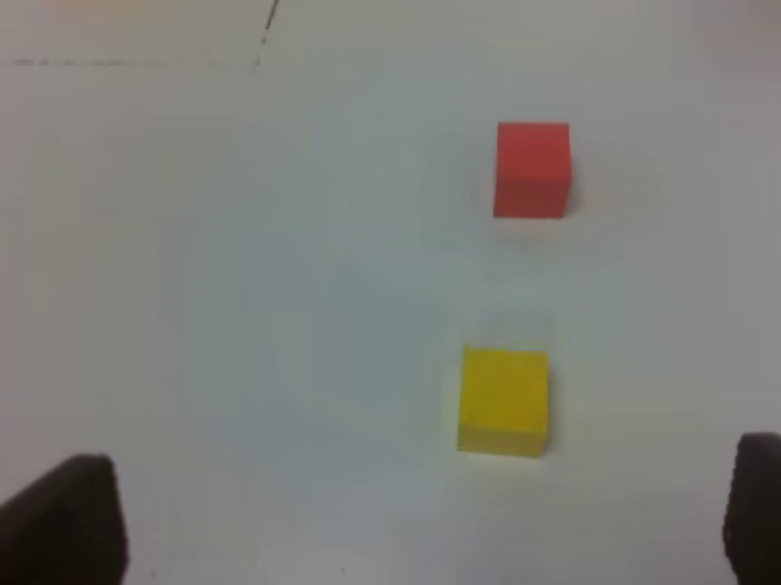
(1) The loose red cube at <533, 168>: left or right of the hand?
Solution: right
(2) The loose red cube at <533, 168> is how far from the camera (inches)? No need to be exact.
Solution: approx. 16 inches
